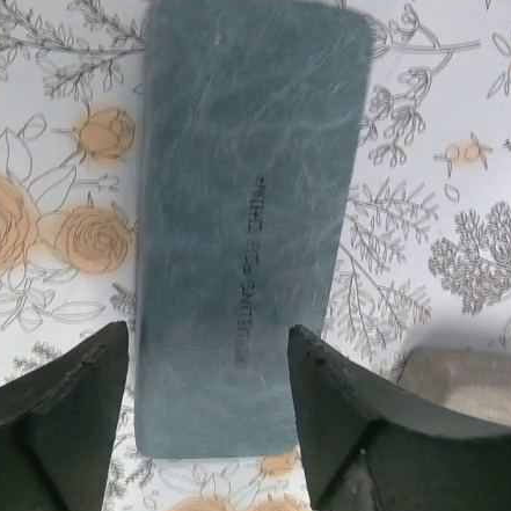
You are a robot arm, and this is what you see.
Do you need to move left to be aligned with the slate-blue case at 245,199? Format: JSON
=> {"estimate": false}
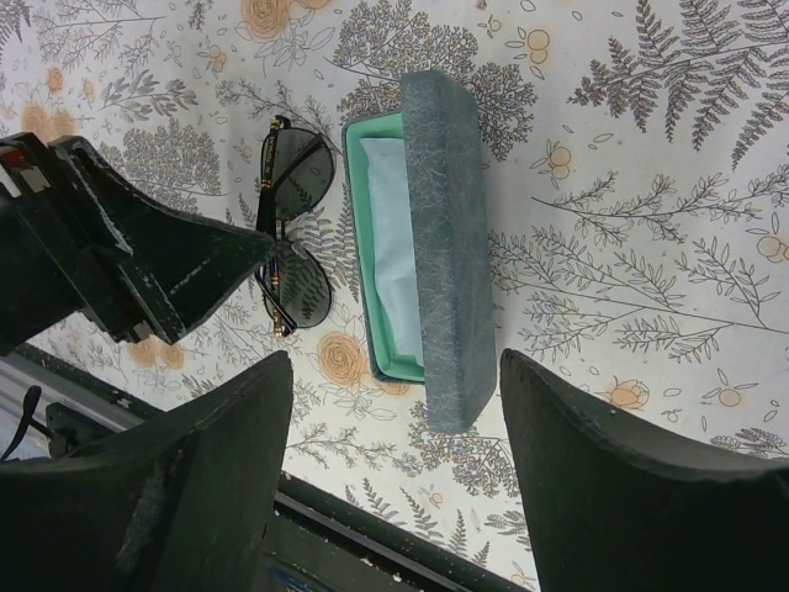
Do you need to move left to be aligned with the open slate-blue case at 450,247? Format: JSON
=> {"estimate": false}
